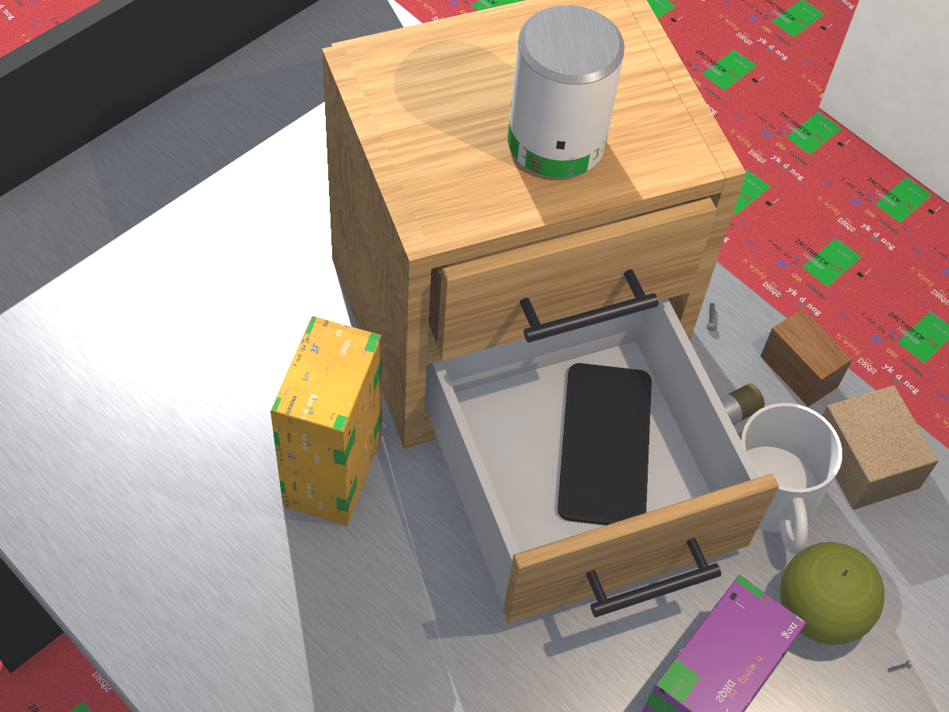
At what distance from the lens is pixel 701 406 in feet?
3.962

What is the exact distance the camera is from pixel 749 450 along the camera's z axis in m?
1.282

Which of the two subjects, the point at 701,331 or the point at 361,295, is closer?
the point at 361,295

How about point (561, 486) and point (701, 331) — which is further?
point (701, 331)

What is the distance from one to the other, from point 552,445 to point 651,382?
4.30 inches

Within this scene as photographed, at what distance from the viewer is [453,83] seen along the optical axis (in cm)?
112.2

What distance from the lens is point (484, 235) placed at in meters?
1.046

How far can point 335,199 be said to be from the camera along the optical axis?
4.138 ft

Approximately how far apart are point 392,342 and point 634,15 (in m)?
0.328

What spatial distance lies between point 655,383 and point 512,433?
0.141 m

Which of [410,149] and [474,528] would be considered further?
[474,528]

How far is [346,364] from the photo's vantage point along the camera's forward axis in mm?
1118

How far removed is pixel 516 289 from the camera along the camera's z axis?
1.091 m

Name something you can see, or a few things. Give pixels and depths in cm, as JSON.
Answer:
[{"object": "mug", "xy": [793, 464], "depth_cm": 127.7}, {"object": "block", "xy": [805, 357], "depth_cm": 128.4}]

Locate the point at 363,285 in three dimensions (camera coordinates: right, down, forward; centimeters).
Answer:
(-9.5, -6.0, 124.4)

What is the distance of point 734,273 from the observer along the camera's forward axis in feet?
8.249

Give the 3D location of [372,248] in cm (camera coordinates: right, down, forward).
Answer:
(-8.2, -8.5, 115.7)

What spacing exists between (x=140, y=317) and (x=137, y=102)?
0.817 ft
